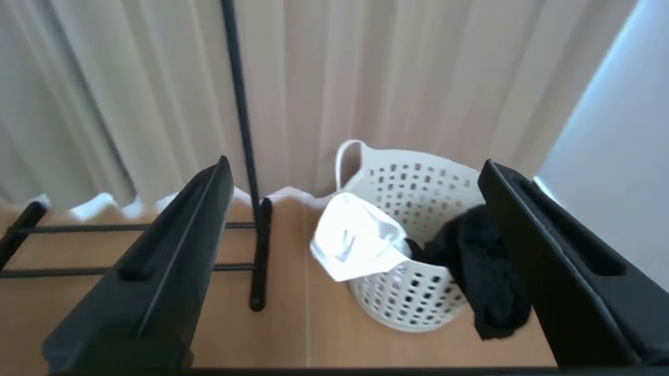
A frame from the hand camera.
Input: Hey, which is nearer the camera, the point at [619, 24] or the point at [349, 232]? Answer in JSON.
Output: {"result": "point at [349, 232]"}
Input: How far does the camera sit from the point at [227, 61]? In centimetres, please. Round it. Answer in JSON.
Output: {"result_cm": 89}
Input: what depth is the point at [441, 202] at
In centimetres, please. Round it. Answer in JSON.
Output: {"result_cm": 100}
